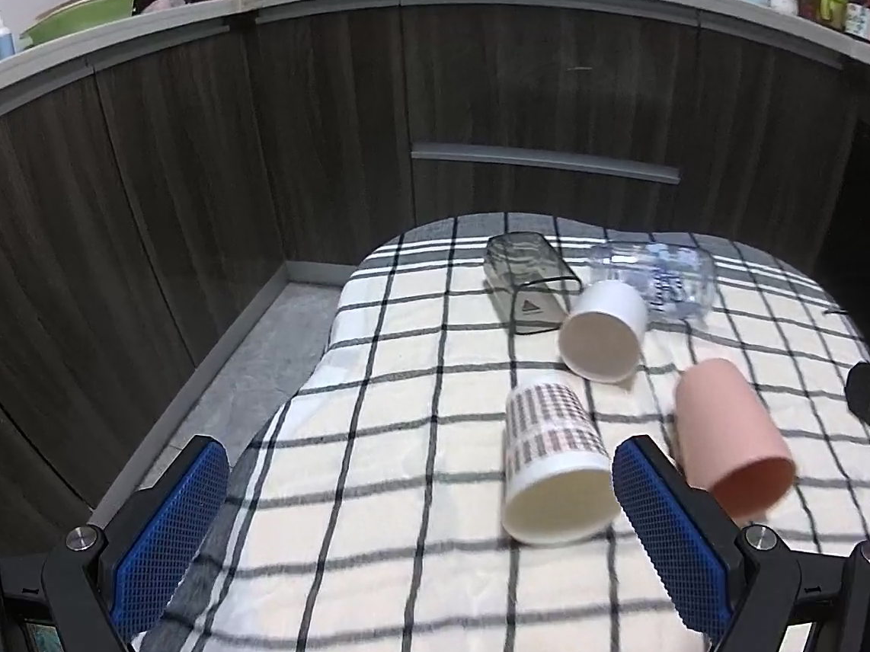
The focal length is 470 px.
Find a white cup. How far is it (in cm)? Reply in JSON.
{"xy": [601, 334], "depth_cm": 33.8}
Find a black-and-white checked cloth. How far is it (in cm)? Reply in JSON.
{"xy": [359, 620], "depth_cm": 22.0}
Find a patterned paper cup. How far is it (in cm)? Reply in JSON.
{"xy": [559, 496], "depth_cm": 23.0}
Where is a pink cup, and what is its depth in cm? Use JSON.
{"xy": [732, 451], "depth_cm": 22.1}
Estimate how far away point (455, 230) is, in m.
0.57
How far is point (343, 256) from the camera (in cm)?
123.0
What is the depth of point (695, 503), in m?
0.08
